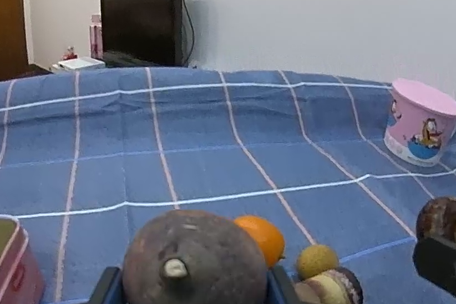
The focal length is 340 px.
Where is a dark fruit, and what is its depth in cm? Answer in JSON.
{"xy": [196, 274], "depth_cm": 9.4}
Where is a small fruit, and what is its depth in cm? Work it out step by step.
Location: (275, 241)
Edge pixels: (248, 215), (280, 258)
Size in pixels = sqrt((280 - 248)^2 + (258 - 215)^2) = 54 px
Real size: about 3.4 cm
Distance = focal length * real size / size in pixels = 340 * 3.4 / 54 = 21.4 cm
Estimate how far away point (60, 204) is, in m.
0.265
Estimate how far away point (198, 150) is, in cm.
35.5
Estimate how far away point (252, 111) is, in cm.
39.4
